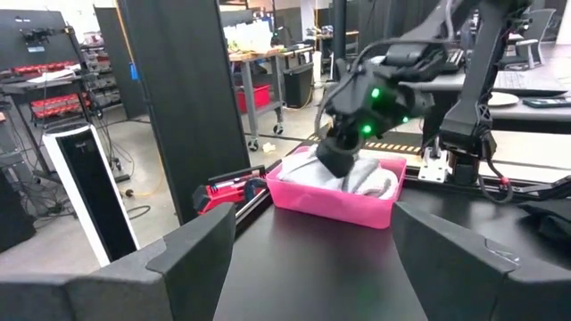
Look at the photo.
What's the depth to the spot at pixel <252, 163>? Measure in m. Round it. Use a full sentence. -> The spot at pixel <252, 163> appears at a camera distance of 2.9 metres.
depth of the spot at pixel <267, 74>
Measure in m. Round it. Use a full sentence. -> The image puts the spot at pixel <267, 74> at a depth of 3.5 metres.
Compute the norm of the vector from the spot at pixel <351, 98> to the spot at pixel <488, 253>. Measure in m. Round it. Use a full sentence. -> The vector from the spot at pixel <351, 98> to the spot at pixel <488, 253> has a length of 0.4 metres.
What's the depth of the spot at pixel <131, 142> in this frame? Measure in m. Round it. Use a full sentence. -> Looking through the camera, the spot at pixel <131, 142> is about 3.9 metres away.
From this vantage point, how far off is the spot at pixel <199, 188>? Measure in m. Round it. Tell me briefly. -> The spot at pixel <199, 188> sits 1.7 metres from the camera.
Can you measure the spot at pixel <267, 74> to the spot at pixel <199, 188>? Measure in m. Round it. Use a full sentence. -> The distance from the spot at pixel <267, 74> to the spot at pixel <199, 188> is 2.3 metres.
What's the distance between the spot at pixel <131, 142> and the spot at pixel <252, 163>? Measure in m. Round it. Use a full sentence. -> The actual distance between the spot at pixel <131, 142> and the spot at pixel <252, 163> is close to 2.0 metres.
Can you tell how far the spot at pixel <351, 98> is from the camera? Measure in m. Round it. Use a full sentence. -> The distance from the camera to the spot at pixel <351, 98> is 0.4 metres.
